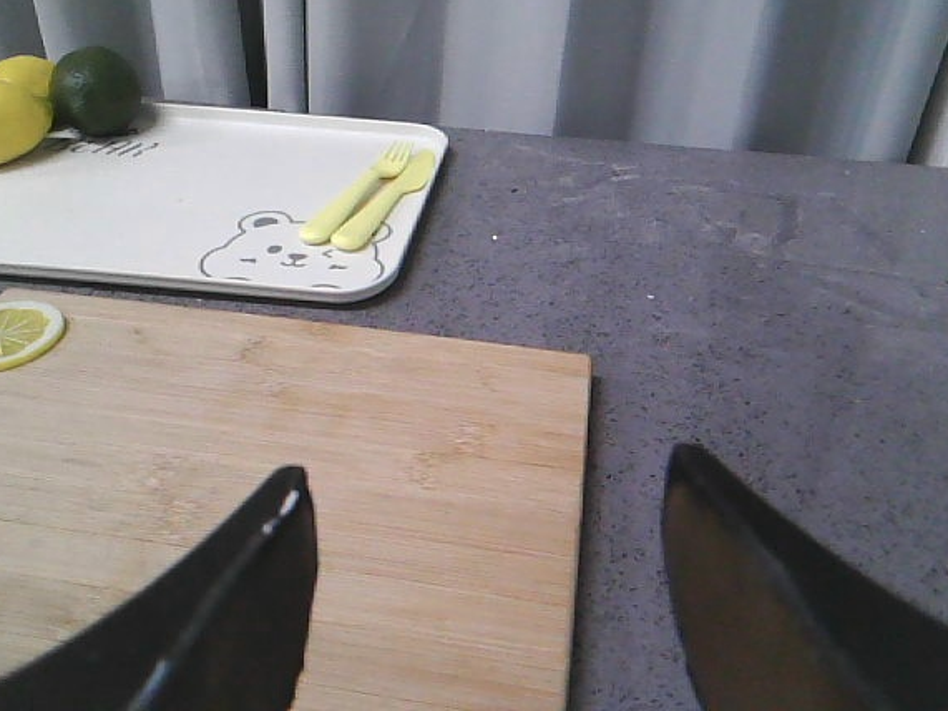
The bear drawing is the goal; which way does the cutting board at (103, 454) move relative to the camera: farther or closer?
farther

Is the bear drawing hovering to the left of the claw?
yes

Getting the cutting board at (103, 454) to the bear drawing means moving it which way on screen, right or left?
right

